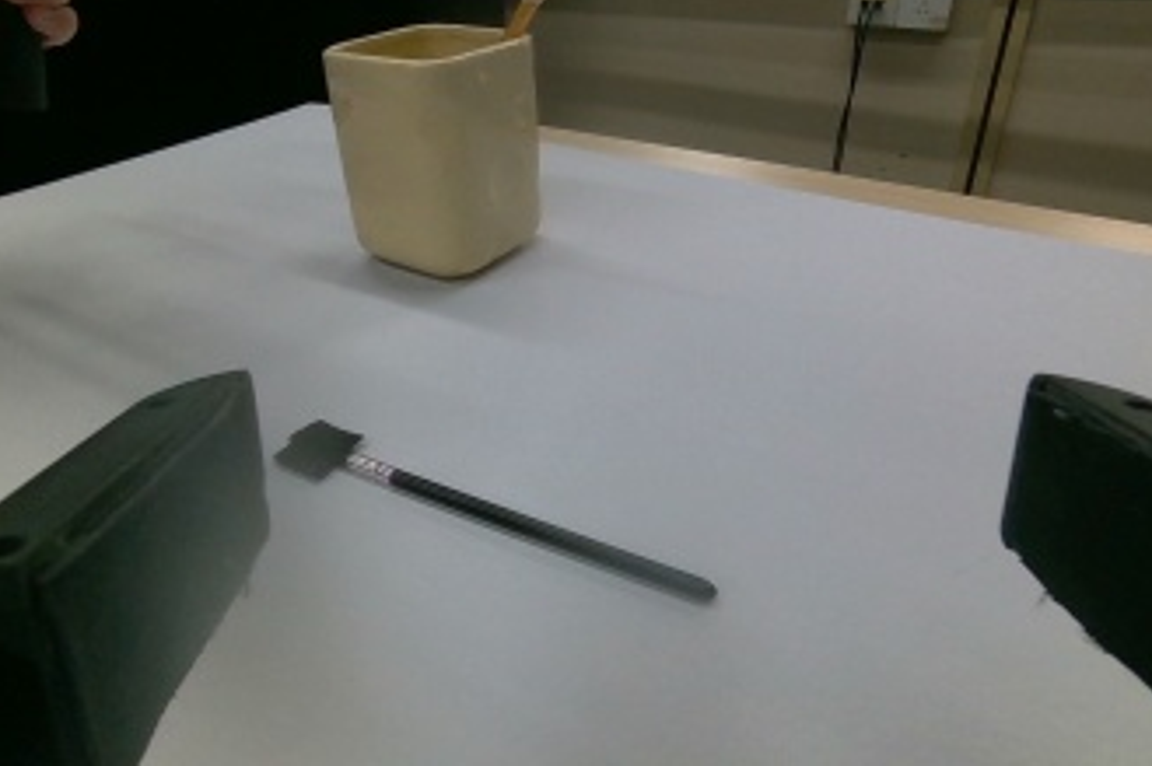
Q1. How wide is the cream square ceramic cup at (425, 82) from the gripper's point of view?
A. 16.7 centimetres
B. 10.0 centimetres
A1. B

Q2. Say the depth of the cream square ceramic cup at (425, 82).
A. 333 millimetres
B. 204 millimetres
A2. A

